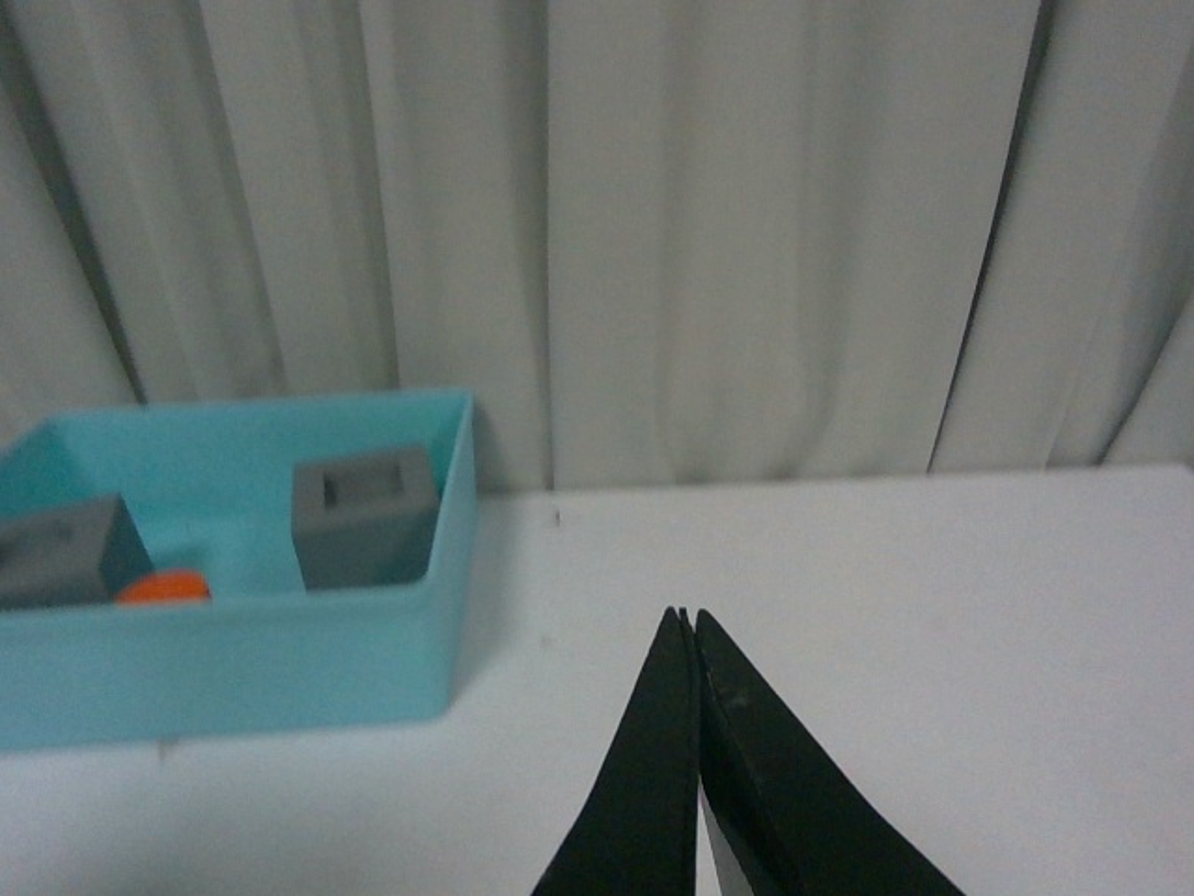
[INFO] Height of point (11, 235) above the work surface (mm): 222
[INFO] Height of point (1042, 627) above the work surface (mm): 0
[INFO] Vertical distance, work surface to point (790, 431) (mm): 46
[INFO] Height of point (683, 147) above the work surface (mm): 268
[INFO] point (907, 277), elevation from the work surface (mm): 180
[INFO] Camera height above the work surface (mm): 344
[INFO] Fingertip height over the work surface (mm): 273
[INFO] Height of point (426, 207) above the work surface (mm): 235
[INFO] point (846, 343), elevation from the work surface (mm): 128
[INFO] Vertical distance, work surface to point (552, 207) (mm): 234
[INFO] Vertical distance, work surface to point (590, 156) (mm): 266
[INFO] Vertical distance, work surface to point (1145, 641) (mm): 0
